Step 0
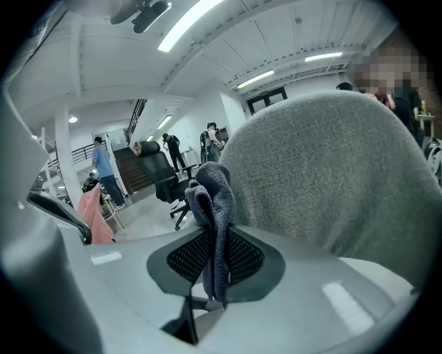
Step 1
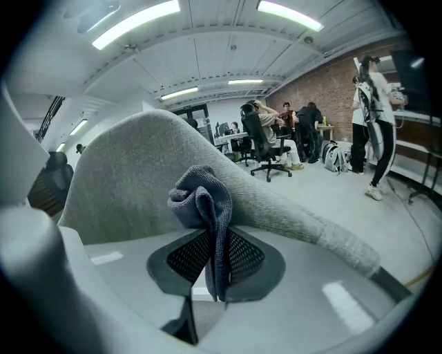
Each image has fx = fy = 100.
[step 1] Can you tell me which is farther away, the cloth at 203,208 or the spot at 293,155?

the spot at 293,155

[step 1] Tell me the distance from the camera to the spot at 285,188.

46.2 inches

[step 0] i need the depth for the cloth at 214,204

3.8 inches

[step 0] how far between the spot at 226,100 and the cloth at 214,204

143.4 inches

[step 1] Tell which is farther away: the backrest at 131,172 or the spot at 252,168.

the spot at 252,168

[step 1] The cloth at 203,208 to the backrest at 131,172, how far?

6.0 inches

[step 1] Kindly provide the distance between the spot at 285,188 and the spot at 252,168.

40.9 inches

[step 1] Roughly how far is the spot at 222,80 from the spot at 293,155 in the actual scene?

126.1 inches

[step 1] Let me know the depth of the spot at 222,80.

107.8 inches

